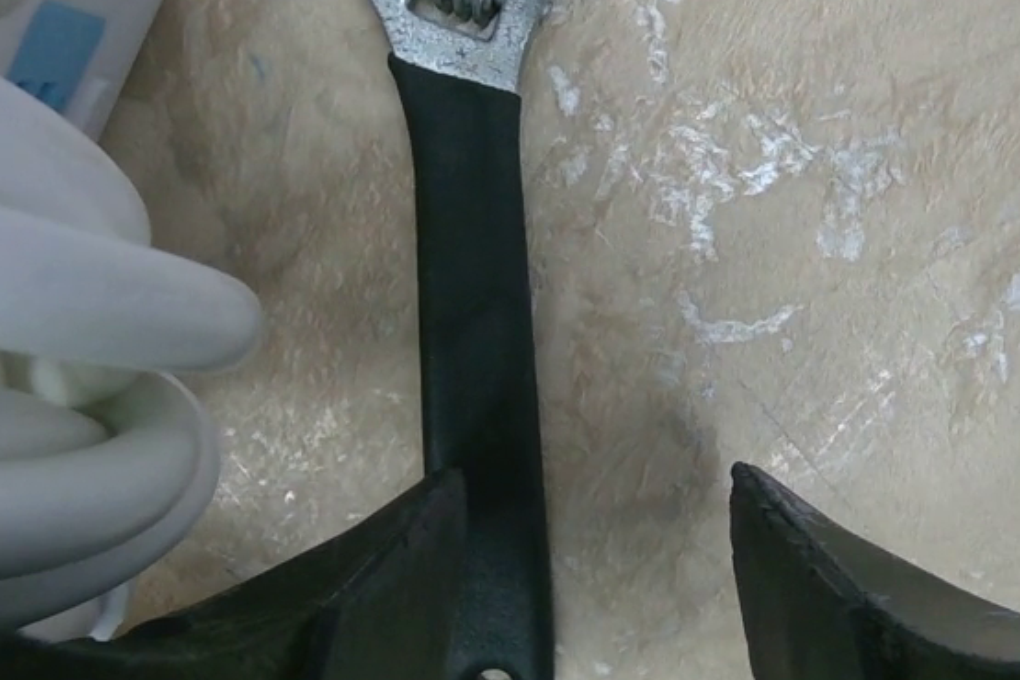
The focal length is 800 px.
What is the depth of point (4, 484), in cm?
7.2
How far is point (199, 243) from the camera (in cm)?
15.0
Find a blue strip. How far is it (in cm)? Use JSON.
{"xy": [65, 32], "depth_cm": 11.7}
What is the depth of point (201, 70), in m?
0.145
